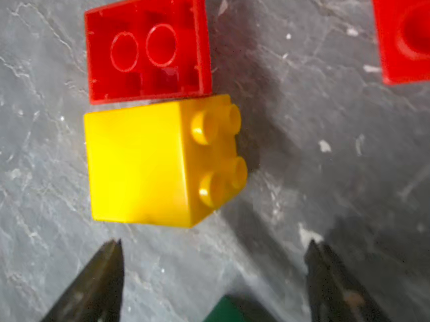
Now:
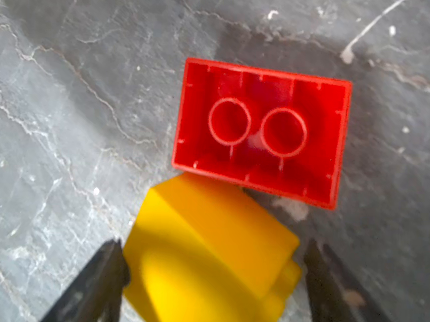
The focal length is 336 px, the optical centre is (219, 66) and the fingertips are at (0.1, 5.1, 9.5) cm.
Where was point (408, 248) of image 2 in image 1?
[292, 148]
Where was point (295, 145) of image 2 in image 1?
[171, 52]
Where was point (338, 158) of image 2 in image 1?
[199, 49]
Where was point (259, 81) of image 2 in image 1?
[139, 7]
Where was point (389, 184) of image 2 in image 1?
[276, 89]
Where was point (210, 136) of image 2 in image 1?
[113, 69]
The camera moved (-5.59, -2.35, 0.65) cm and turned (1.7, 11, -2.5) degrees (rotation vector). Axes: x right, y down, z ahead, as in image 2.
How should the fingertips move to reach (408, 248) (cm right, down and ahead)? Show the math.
Same point in image 1: (292, 148)
Lens distortion: small
Without the rotation = (292, 148) rotated by (-1.7, -11, 2.5) degrees = (223, 158)
Disparity in x = 223 - 408 = -185 px
Pixels from centre = 223 - 219 = 4 px
Depth = (focal length · move right - pixels from centre · move ahead) / disparity = (336 · (-5.59) - 4 · 0.65) / (-185) = (-1878.24 - 2.6) / (-185) = -1880.84 / (-185) = 10.2 cm
Right of the camera ≈ 5.8 cm
Down from the camera ≈ 5.2 cm
Offset = (right, down, depth) - fingertips = (5.8, 5.2, 10.2) - (0.1, 5.1, 9.5) = (5.7, 0.1, 0.7) cm
Between the fingers? no
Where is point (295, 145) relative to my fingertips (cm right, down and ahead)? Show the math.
Same point in image 1: (171, 52)
Lens distortion: small
Without the rotation = (171, 52) rotated by (-1.7, -11, 2.5) degrees = (103, 58)
Disparity in x = 103 - 295 = -192 px
Pixels from centre = 103 - 219 = -116 px
Depth = (focal length · move right - pixels from centre · move ahead) / disparity = (336 · (-5.59) - (-116) · 0.65) / (-192) = (-1878.24 - (-75.4)) / (-192) = -1802.84 / (-192) = 9.4 cm
Right of the camera = (x - centre x) · depth / focal length = (295 - 219) · 9.4 / 336 = 2.1 cm
Down from the camera = (y - centre y) · depth / focal length = (145 - 66) · 9.4 / 336 = 2.2 cm
Offset = (right, down, depth) - fingertips = (2.1, 2.2, 9.4) - (0.1, 5.1, 9.5) = (2.0, -2.9, -0.1) cm
Between the fingers? no
